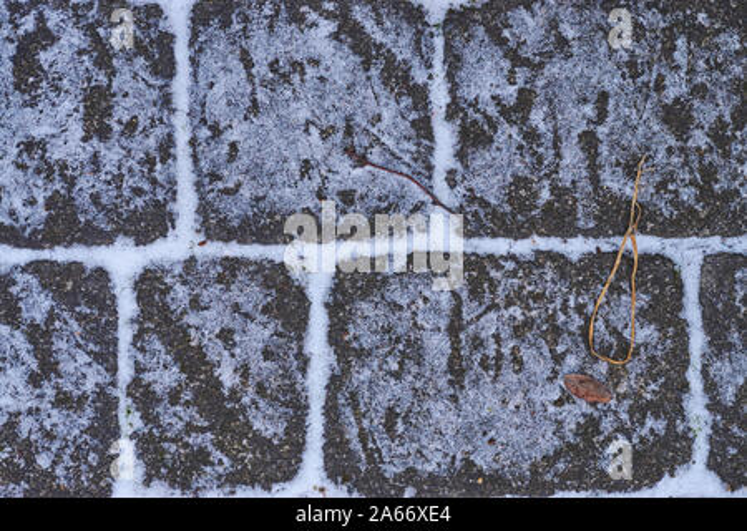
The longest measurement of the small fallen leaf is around 0.026 m.
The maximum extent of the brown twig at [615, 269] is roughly 0.105 m.
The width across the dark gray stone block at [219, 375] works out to 0.085 m.
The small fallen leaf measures 0.012 m across.
